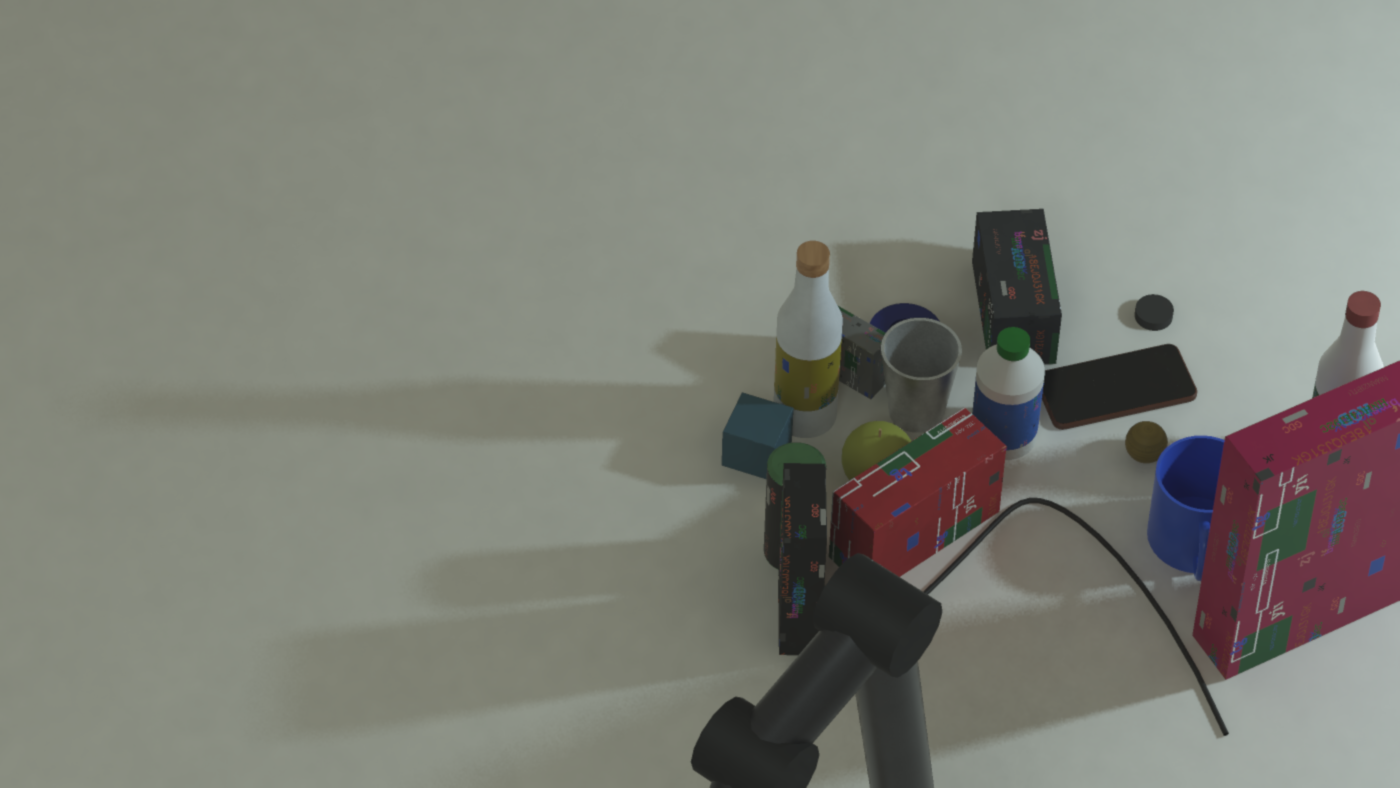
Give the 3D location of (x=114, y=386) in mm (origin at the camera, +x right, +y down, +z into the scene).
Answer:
(-552, -7, 4368)

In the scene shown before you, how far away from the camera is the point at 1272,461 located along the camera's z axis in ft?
12.993

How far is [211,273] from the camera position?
14.625ft

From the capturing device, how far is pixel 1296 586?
13.495 feet

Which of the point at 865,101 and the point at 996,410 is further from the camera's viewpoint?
the point at 865,101

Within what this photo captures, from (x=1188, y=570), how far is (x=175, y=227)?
103.9 cm

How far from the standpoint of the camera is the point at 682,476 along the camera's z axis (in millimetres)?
4311

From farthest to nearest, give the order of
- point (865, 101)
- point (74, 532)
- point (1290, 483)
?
point (865, 101) > point (74, 532) > point (1290, 483)

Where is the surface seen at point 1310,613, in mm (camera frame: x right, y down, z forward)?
(548, 197, 4163)

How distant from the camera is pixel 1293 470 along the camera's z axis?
3961mm

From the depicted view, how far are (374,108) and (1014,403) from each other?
2.477ft

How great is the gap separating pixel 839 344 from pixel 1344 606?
0.518 metres

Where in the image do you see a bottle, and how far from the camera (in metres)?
(1010, 391), 4.253 metres

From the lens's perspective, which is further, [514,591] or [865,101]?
[865,101]

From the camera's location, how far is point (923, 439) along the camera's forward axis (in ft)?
13.832

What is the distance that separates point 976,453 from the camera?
165.62 inches

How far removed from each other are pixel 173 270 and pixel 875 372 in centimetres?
68.8

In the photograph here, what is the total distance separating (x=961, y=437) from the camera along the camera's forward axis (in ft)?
13.839
